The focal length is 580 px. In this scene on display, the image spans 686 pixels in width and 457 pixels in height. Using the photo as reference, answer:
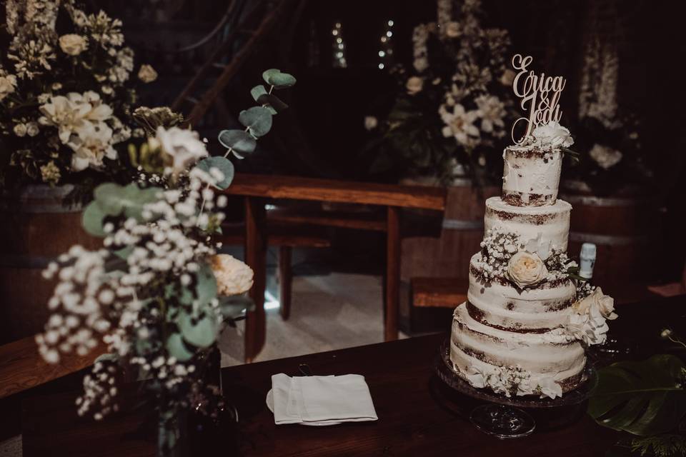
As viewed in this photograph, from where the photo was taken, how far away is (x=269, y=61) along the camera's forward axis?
5.23 metres

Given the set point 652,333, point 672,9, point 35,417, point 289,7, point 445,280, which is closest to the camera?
point 35,417

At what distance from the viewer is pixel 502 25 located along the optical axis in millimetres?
5109

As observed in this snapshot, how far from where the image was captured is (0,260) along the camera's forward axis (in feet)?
7.97

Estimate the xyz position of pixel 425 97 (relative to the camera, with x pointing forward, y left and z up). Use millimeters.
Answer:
(3662, -524, 833)

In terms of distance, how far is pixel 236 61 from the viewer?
4.54m

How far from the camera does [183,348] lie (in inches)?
37.2

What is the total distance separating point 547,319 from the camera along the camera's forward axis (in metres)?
1.53

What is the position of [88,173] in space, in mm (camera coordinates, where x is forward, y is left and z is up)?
(2473, 1090, 235)

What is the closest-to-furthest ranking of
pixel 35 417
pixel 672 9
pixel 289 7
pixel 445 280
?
pixel 35 417 < pixel 445 280 < pixel 672 9 < pixel 289 7

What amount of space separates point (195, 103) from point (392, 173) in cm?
198

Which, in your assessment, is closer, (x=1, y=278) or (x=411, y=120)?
(x=1, y=278)

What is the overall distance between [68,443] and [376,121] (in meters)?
2.82

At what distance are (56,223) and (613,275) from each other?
3.02m

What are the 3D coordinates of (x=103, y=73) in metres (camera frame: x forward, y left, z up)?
(2.55, 1.06, 0.69)

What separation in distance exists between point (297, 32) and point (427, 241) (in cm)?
313

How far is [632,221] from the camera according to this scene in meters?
3.40

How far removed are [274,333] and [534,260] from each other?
242 centimetres

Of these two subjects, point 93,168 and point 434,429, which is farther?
point 93,168

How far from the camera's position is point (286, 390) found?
161 cm

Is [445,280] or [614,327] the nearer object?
[614,327]

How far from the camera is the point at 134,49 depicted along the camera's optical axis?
7359 mm

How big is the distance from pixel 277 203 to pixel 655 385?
486 cm
